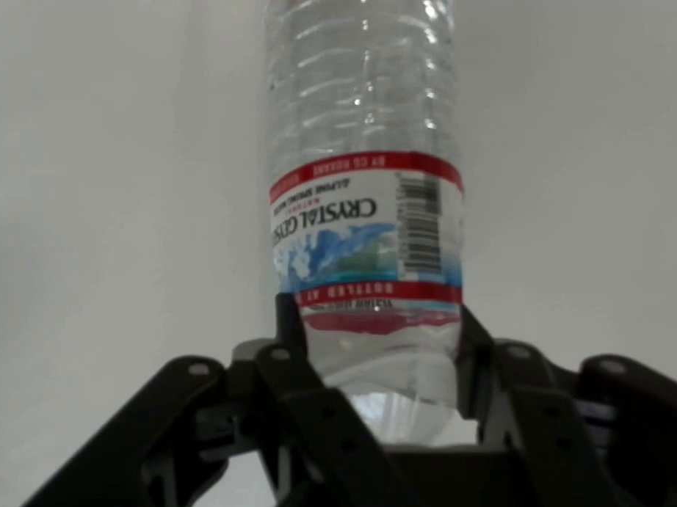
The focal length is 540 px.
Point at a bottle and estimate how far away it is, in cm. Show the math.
Position in the image: (366, 191)
Edge pixels: (271, 223), (461, 220)
Span in pixels = √((461 - 271)² + (223 - 220)²) = 190 px
Actual span ≈ 6.1 cm
Depth = focal length × actual span / span in pixels = 540 × 6.1 / 190 = 17.3 cm
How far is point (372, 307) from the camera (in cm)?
15.7
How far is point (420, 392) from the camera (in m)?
0.16
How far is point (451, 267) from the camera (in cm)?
16.1
